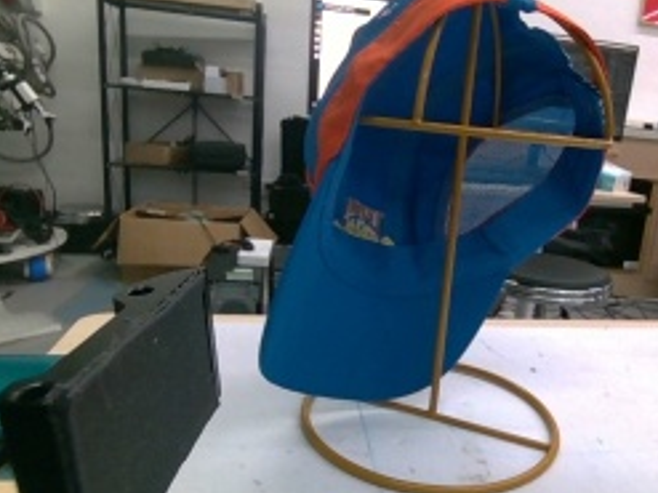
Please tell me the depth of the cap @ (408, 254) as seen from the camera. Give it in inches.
Around 13.4 inches.
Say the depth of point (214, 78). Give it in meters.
Around 2.986 meters.
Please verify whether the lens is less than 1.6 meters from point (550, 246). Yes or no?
No.
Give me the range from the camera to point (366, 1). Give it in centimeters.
Around 174.8 centimeters.
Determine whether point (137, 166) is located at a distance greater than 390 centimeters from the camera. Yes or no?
No.
